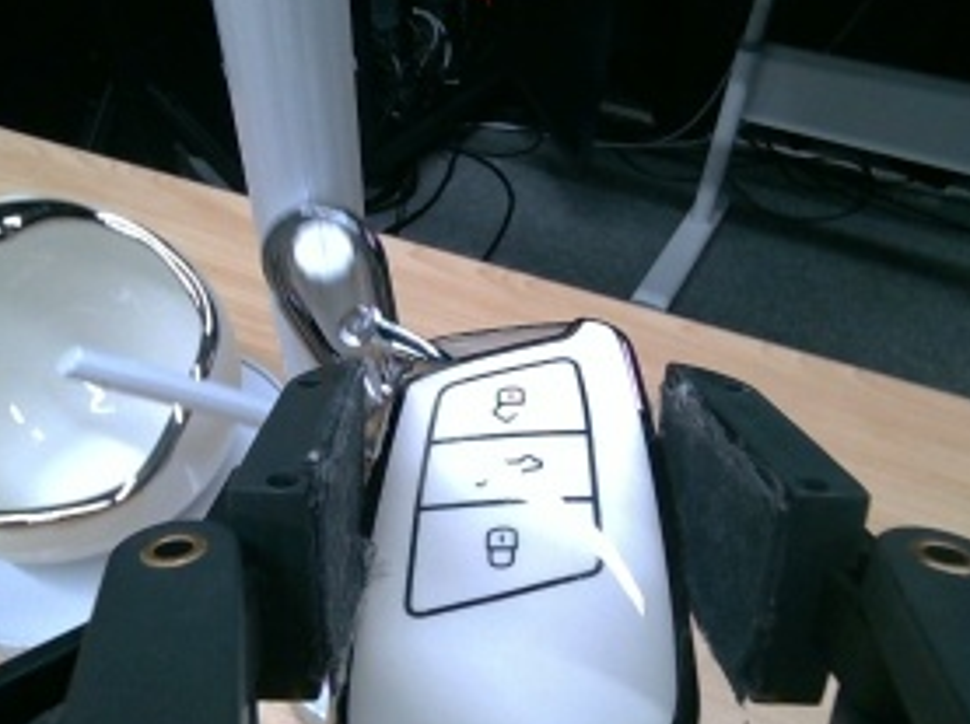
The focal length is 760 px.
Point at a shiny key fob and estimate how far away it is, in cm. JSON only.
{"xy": [516, 701], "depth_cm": 8.0}
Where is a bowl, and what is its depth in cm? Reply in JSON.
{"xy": [26, 459], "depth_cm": 30.6}
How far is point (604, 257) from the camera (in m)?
1.589
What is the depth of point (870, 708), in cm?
7.0
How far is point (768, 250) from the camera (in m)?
1.613
